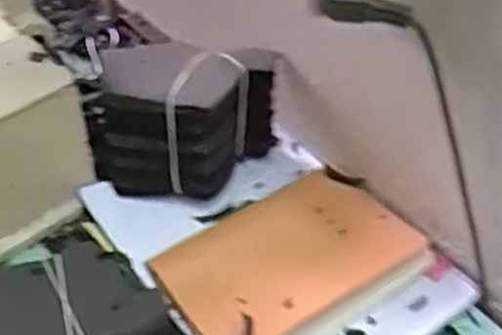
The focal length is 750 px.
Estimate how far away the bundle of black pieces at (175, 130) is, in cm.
71.2
